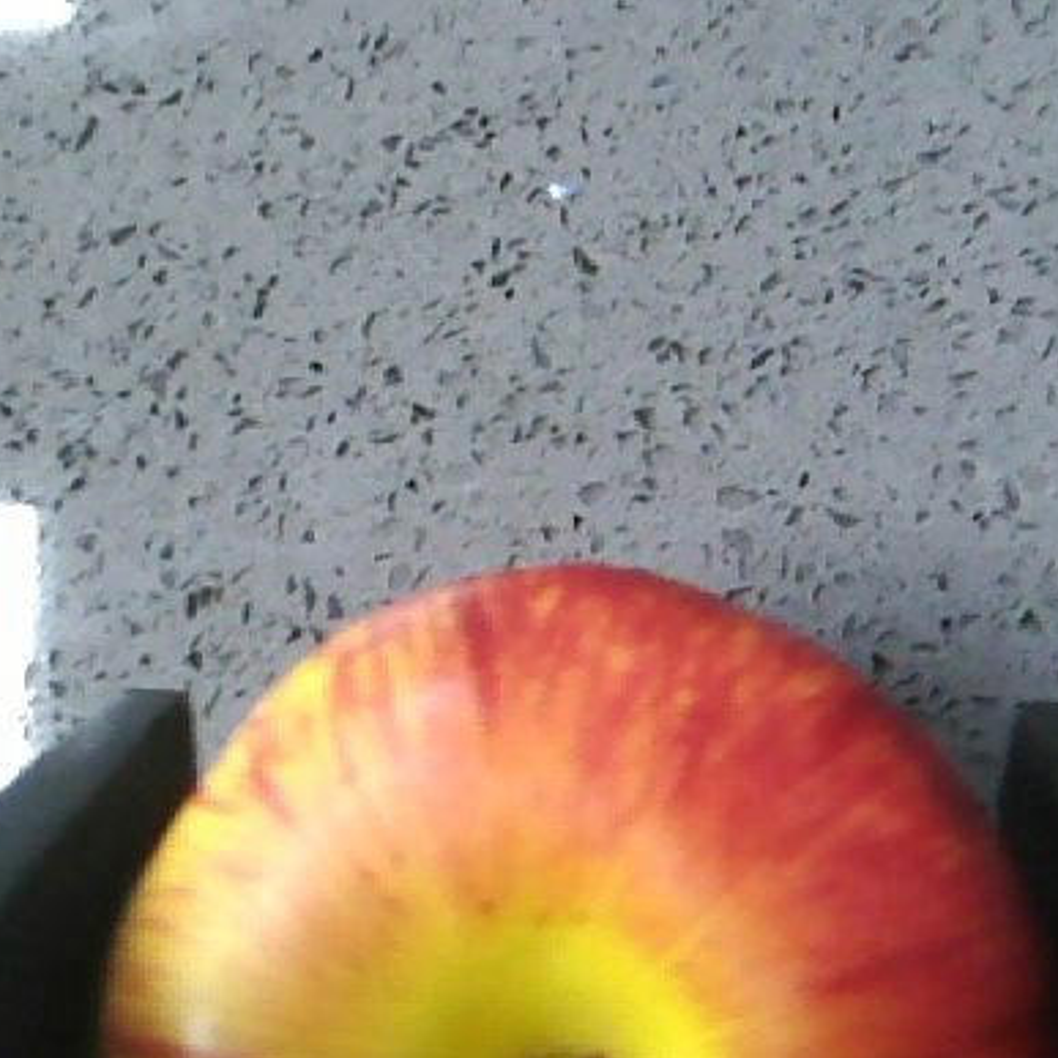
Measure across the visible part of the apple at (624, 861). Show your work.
Real size: about 5.8 cm
Endpoints: (151, 861), (1007, 861)
Apparent size = 1007 - 151 = 856 px
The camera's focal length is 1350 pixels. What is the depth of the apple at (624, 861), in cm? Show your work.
Distance from the camera = focal length * real size / apparent size = 1350 * 5.8 / 856 = 9.1 cm
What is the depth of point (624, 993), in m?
0.087
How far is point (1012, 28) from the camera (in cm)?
17.0
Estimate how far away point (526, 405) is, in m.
0.162
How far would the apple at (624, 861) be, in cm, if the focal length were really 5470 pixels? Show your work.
Distance from the camera = focal length * real size / apparent size = 5470 * 5.8 / 856 = 37.1 cm
